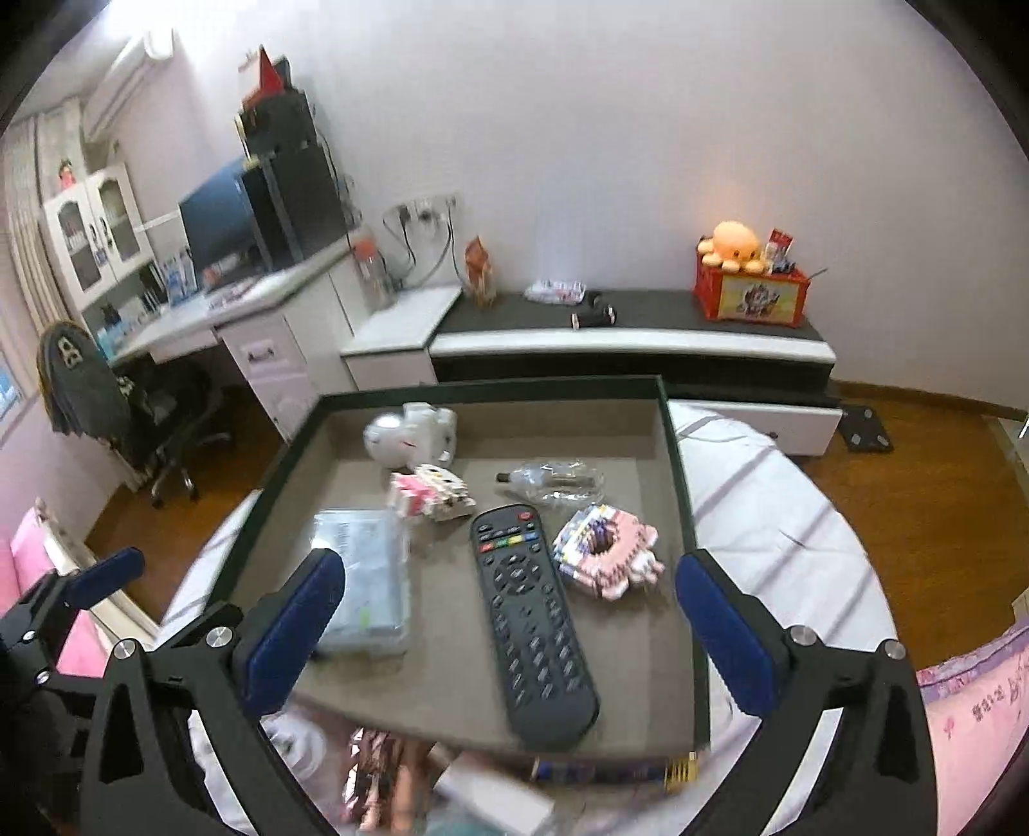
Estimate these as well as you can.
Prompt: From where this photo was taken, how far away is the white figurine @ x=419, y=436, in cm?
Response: Maybe 27.3 centimeters.

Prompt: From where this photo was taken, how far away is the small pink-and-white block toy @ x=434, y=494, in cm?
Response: Maybe 24.5 centimeters.

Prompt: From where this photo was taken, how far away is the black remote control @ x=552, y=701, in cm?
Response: Maybe 15.9 centimeters.

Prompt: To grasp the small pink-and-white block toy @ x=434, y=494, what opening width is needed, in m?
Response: Best guess: 0.052 meters.

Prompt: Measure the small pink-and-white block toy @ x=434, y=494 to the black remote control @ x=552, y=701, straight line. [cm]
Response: Just about 14.1 centimeters.

